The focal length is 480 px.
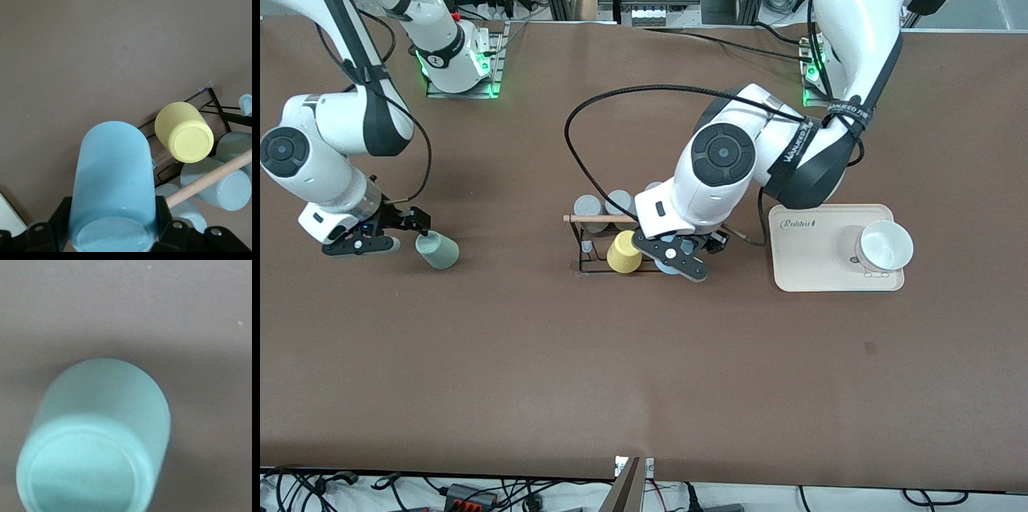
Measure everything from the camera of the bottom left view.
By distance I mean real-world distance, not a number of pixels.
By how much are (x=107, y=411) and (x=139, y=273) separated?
0.095 m

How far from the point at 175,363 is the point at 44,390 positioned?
0.247ft

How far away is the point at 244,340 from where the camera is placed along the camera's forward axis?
261 millimetres

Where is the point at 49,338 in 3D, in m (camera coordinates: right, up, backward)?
(-0.042, 0.027, -0.269)

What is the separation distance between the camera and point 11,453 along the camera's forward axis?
0.285 meters

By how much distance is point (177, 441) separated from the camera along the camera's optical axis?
0.276 metres

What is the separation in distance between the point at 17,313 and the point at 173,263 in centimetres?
9.0

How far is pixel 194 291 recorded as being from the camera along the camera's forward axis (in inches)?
10.14

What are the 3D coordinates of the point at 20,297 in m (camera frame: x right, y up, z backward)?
(-0.057, 0.049, -0.265)

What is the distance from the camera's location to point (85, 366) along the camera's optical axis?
259 millimetres

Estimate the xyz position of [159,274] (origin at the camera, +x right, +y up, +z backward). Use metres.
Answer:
(0.018, 0.061, -0.257)

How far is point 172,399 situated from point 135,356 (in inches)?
1.27

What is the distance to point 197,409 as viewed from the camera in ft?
0.890

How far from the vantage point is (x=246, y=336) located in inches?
10.25

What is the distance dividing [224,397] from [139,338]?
0.059 m

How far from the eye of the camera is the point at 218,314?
259 millimetres

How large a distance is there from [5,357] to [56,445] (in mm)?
99

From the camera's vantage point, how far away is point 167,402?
272 millimetres
